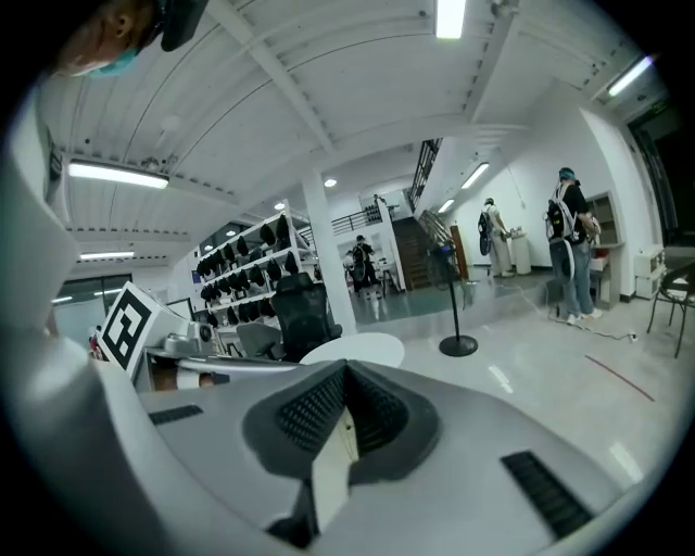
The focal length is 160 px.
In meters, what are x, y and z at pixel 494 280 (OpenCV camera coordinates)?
(2.671, 0.047, 2.474)

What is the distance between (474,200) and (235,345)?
598.5 cm

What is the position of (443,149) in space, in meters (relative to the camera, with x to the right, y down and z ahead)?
(1.818, -2.548, 2.471)

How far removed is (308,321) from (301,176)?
2017 mm

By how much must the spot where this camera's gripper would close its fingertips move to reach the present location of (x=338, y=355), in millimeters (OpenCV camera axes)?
(-55, 313, 621)

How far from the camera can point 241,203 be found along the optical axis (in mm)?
2377

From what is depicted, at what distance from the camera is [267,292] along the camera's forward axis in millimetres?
1929

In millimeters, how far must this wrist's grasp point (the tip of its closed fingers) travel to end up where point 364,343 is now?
746

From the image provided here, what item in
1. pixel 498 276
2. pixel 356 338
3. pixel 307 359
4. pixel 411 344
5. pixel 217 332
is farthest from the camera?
pixel 498 276

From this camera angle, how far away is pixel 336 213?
733.1 centimetres

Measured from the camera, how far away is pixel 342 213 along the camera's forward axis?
7.270 metres

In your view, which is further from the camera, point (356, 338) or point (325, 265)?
point (325, 265)

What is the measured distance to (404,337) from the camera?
6.604 feet

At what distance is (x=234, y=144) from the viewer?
1384 millimetres

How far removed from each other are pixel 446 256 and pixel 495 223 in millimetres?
2323

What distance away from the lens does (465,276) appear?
10.976ft

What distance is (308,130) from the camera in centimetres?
159.4

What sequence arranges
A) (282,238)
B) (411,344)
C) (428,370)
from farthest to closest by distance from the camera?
(411,344) → (282,238) → (428,370)

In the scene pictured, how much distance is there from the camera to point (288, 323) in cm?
136.4

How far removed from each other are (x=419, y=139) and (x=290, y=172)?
1.907 metres

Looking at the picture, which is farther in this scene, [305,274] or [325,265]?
[325,265]

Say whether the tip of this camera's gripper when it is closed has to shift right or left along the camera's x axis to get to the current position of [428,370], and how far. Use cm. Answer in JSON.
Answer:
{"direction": "right", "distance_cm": 70.6}

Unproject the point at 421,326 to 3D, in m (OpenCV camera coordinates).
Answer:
(0.901, 0.617, 1.952)

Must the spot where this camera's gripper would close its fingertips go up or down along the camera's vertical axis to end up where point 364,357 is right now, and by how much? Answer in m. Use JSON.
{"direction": "down", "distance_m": 0.286}

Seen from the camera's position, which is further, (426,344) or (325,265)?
(325,265)

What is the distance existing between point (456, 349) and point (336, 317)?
148.3 centimetres

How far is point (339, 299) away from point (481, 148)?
395.8 cm
